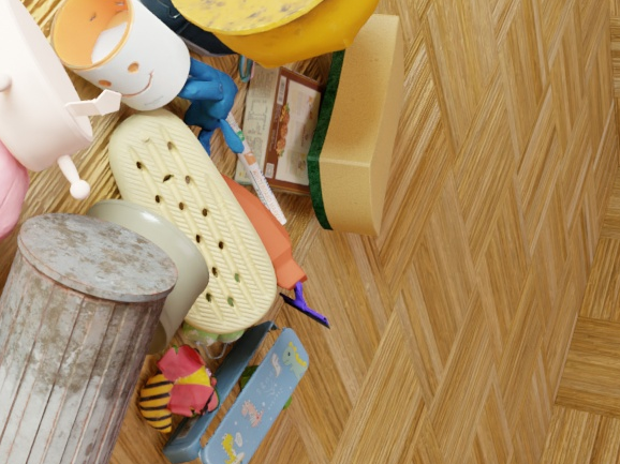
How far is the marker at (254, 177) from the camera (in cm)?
110.7
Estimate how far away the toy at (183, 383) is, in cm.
103.9
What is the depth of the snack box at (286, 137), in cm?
119.6
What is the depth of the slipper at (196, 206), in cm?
99.0
